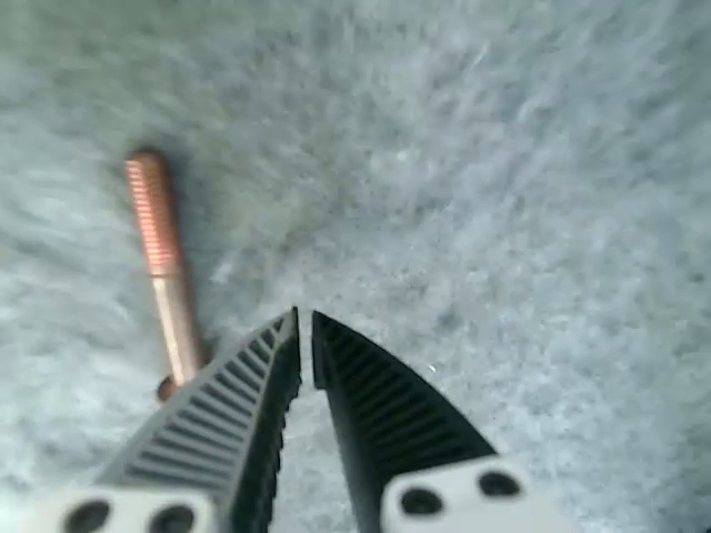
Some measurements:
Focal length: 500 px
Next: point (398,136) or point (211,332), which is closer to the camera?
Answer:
It looks like point (398,136) is nearer.
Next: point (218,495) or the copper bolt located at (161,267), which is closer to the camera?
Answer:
It looks like point (218,495) is nearer.
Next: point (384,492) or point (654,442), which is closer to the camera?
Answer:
It looks like point (384,492) is nearer.
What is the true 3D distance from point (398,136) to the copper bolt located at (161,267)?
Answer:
Around 6.9 centimeters, point to point.
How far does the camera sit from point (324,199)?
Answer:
It's 12.5 centimeters away.
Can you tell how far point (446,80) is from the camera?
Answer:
11.1 centimeters from the camera.
